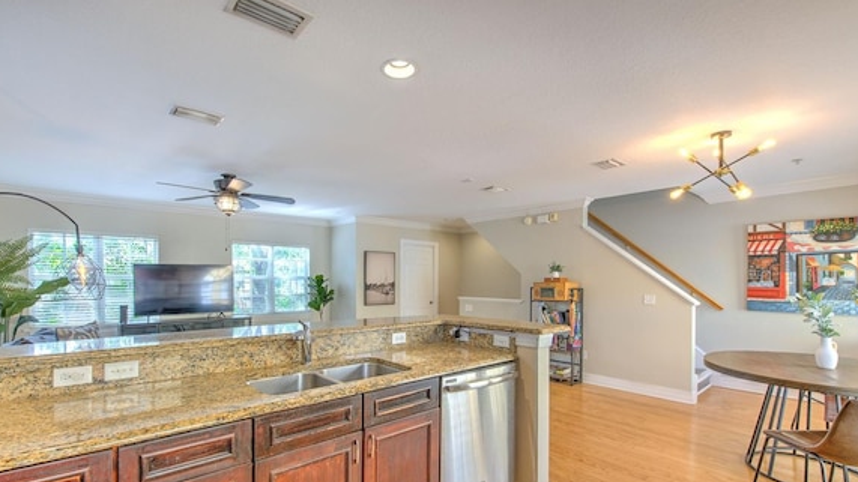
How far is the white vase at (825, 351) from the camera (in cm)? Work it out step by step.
Edge pixels: (826, 337), (826, 369)
Real span ≈ 22.1 cm
Apparent span = 369 - 337 = 32 px
Focal length ≈ 420 px
Distance = focal length * real span / apparent span = 420 * 22.1 / 32 = 290.1 cm
